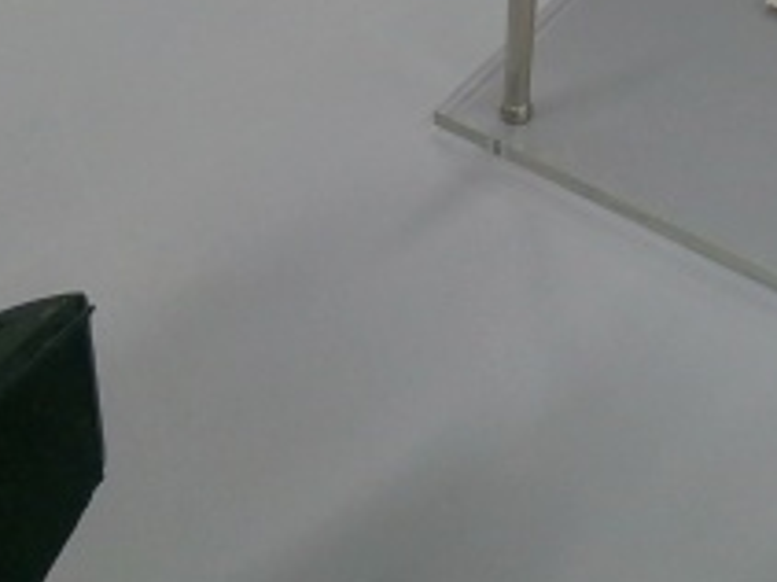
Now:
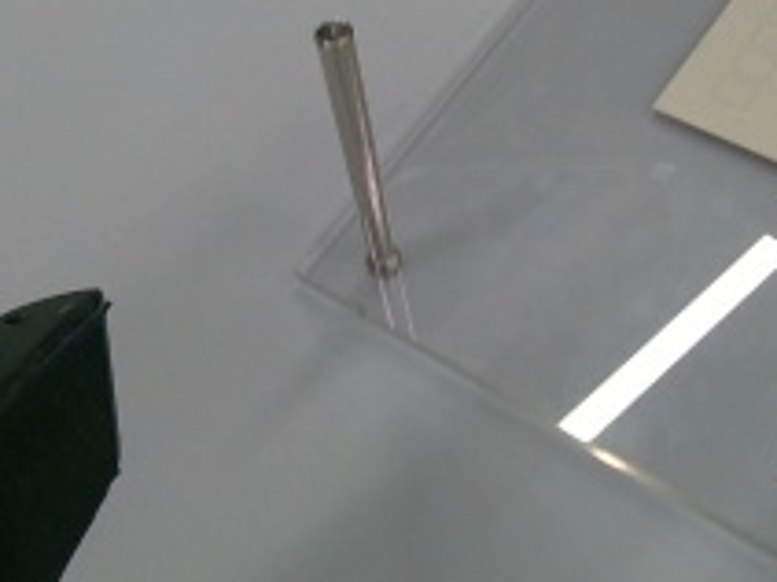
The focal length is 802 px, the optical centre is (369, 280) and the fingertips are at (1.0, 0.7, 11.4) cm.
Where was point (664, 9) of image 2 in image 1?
out of view
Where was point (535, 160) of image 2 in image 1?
[658, 39]
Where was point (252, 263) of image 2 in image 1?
[392, 108]
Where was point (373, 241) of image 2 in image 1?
[510, 90]
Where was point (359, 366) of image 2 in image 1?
[494, 192]
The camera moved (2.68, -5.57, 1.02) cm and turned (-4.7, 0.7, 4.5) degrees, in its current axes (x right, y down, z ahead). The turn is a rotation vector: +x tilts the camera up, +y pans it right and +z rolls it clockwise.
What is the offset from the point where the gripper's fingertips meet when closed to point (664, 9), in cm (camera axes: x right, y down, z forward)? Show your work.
Match in image 1: out of view, so can't triangulate
Estimated depth ≈ 21.0 cm
Right of the camera = (x - centre x) * depth / focal length = (664 - 369) * 21.0 / 802 = 7.7 cm
Down from the camera = (y - centre y) * depth / focal length = (9 - 280) * 21.0 / 802 = -7.1 cm
From the fingertips = (right, down, depth) - fingertips = (7.7, -7.1, 21.0) - (1.0, 0.7, 11.4) = (6.7, -7.8, 9.6) cm
Between the fingers? no
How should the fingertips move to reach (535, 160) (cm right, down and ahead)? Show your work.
Match in image 1: (658, 39)
Lens distortion: small
Without the rotation = (658, 39) rotated by (4.7, -0.7, -4.5) degrees = (633, -56)
Disparity in y = -56 - 160 = -216 px
Pixels from centre = -56 - 280 = -336 px
Depth = (focal length * move down - pixels from centre * move ahead) / disparity = (802 * (-5.57) - (-336) * 1.02) / (-216) = (-4467.14 - (-342.72)) / (-216) = -4124.42 / (-216) = 19.1 cm
Right of the camera = (x - centre x) * depth / focal length = (535 - 369) * 19.1 / 802 = 4.0 cm
Down from the camera = (y - centre y) * depth / focal length = (160 - 280) * 19.1 / 802 = -2.9 cm
From the fingertips = (right, down, depth) - fingertips = (4.0, -2.9, 19.1) - (1.0, 0.7, 11.4) = (3.0, -3.6, 7.7) cm
Between the fingers? no
